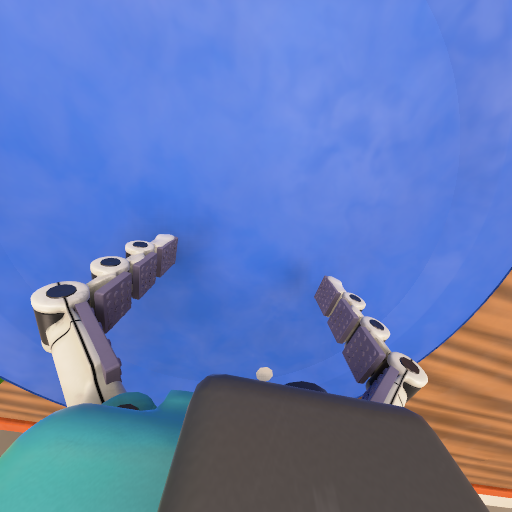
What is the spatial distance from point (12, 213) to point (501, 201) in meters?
0.39

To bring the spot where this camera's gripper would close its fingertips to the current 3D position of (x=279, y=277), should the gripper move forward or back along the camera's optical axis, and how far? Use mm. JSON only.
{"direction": "forward", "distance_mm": 33}

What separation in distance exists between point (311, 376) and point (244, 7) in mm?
336

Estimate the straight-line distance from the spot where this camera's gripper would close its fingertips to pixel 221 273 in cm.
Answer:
3.8

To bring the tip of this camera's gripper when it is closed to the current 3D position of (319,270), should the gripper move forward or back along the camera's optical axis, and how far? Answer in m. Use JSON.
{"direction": "forward", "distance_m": 0.035}

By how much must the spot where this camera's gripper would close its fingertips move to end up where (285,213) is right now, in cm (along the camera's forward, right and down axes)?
(0.8, 2.9, -4.6)

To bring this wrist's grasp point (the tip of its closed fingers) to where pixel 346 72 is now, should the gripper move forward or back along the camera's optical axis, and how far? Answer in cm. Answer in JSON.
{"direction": "back", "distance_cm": 2.6}

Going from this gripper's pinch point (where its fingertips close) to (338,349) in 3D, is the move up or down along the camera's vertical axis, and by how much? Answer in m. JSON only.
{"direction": "down", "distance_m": 0.106}

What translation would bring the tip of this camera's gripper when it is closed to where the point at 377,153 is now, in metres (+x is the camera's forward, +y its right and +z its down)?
(-0.004, 0.098, -0.090)

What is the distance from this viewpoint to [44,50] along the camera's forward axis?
0.11 meters

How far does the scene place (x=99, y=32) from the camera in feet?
0.35

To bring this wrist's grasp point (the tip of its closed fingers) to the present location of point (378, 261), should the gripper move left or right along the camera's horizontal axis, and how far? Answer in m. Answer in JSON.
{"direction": "right", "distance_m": 0.126}

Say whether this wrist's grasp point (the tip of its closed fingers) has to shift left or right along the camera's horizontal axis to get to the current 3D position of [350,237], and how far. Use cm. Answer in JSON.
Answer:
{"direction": "right", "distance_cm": 9.1}

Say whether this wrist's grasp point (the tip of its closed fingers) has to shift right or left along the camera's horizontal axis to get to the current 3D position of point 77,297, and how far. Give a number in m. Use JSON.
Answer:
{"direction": "left", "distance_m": 0.060}

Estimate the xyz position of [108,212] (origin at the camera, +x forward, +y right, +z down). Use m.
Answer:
(0.144, -0.113, -0.033)

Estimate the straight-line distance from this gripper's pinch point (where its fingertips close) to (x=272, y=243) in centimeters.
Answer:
3.4

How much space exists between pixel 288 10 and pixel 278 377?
0.33 meters

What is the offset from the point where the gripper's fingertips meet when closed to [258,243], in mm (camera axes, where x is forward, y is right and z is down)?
(17, 6, -21)

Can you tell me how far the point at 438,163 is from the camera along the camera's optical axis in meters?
0.15

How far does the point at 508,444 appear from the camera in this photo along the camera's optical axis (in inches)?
13.87
